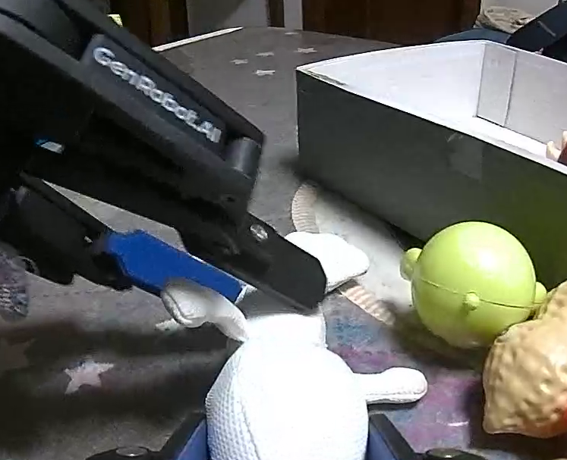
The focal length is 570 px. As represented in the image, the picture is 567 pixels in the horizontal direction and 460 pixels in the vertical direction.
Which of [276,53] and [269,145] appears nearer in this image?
[269,145]

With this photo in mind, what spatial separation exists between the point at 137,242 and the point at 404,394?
10.7cm

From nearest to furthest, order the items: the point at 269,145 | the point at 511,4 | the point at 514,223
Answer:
the point at 514,223 < the point at 269,145 < the point at 511,4

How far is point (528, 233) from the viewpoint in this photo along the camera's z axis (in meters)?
0.220

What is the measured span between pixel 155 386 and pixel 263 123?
0.926 feet

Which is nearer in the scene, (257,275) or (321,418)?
(321,418)

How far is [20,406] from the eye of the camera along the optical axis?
7.73 inches

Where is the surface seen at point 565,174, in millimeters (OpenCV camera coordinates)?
(107, -23, 196)

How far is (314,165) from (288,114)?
13.6 cm

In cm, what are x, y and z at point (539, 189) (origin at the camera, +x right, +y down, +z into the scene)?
(10.2, -1.8, 20.9)

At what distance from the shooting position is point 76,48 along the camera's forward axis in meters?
0.104

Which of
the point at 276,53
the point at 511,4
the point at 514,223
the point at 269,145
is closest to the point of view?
the point at 514,223

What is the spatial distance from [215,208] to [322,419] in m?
0.060

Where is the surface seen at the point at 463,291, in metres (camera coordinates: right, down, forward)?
(0.063, 0.021, 0.189)

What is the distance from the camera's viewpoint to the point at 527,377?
160mm

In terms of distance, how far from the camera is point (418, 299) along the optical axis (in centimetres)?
20.5

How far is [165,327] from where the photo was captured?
23.5 centimetres

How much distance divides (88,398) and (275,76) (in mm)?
444

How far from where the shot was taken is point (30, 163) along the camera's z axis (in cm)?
12.5

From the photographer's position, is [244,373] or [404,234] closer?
[244,373]

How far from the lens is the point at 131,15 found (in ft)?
12.180

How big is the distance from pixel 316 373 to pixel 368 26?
8.672 ft

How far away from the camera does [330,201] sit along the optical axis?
1.080 ft
